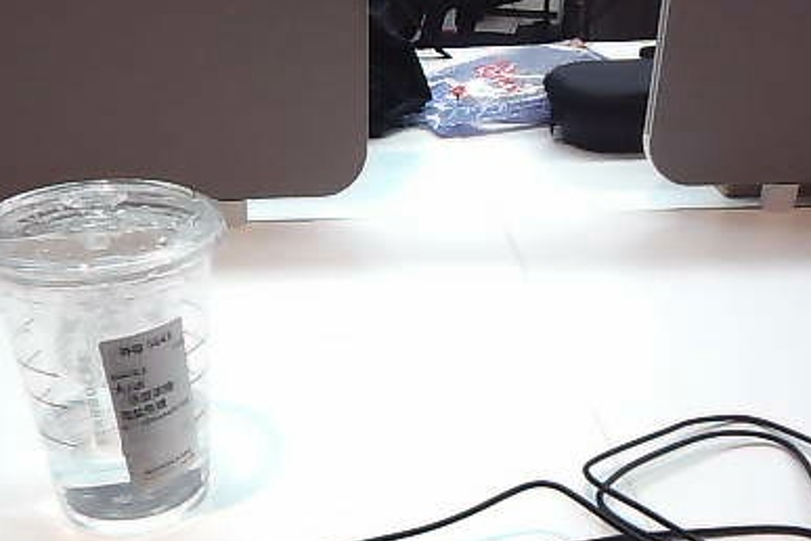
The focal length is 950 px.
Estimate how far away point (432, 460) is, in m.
0.43
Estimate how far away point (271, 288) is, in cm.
61.4
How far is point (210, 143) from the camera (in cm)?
68.4
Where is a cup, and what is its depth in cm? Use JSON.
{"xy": [97, 265], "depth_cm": 32.2}
